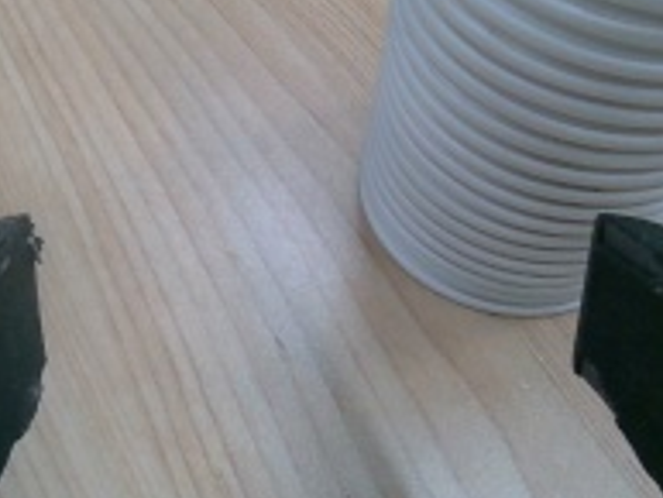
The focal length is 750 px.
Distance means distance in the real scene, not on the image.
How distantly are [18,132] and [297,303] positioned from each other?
91 mm

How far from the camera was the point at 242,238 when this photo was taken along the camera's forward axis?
18.4 cm

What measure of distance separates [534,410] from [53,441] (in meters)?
0.104

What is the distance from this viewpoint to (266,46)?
0.217 m

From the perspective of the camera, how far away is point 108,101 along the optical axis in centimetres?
20.3

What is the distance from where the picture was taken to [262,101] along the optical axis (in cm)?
20.6

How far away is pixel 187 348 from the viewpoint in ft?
0.555

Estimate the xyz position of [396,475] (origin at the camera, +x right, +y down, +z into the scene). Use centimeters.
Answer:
(1.3, 4.7, 15.9)

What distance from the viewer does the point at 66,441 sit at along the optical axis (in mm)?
157

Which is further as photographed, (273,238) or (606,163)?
(273,238)

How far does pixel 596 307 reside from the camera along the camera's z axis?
0.095 m

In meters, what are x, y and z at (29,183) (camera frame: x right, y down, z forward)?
(-0.079, -0.017, 0.188)

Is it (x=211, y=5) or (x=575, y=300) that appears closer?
(x=575, y=300)

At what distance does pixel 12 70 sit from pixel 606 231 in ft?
0.575

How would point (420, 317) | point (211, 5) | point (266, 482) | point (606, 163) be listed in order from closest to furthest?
point (606, 163), point (266, 482), point (420, 317), point (211, 5)

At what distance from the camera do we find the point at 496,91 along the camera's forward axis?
12.3 cm

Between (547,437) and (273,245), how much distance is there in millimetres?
75

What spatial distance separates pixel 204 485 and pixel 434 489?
1.87 inches

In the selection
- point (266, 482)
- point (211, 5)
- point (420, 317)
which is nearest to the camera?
point (266, 482)

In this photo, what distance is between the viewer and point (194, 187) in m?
0.191

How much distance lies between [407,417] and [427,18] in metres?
0.085

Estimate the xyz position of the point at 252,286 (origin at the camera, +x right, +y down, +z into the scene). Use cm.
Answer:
(-1.9, 0.9, 17.8)
